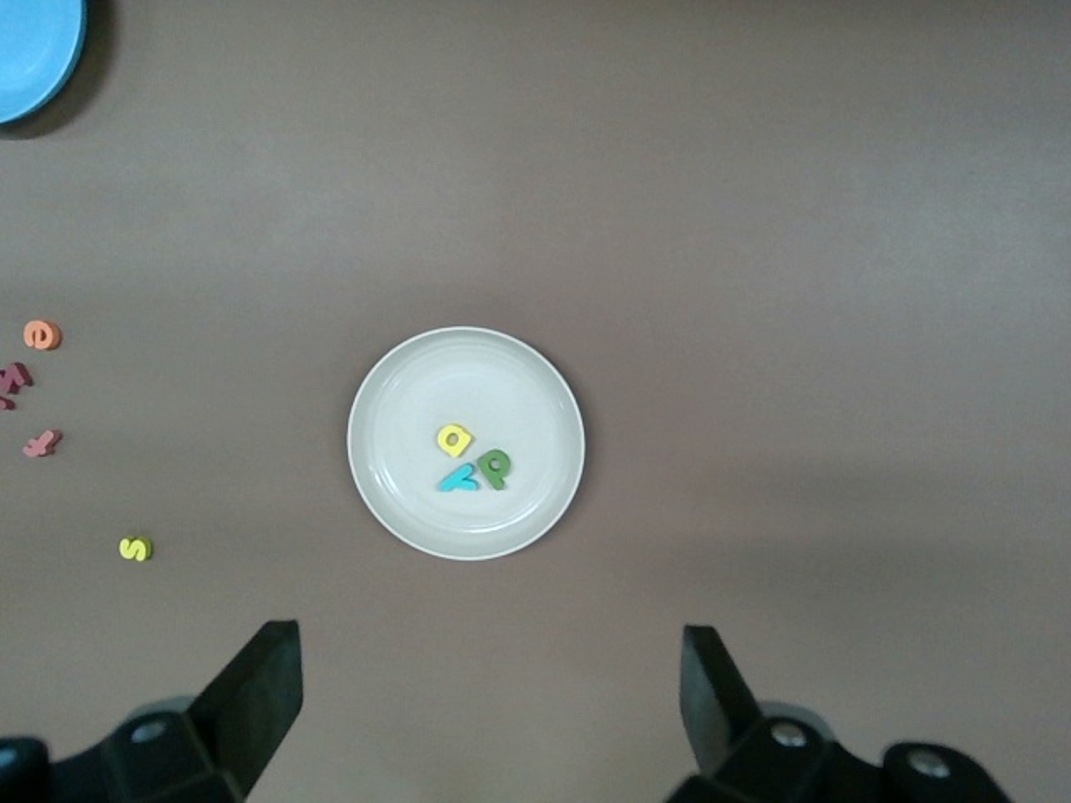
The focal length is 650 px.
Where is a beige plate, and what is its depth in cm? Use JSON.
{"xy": [402, 484], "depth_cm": 56.1}
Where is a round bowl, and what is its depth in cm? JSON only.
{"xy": [454, 440], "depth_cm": 55.5}
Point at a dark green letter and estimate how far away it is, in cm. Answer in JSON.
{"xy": [494, 467], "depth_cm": 55.6}
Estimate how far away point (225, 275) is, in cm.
54.9
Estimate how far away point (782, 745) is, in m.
0.101
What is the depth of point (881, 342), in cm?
53.2
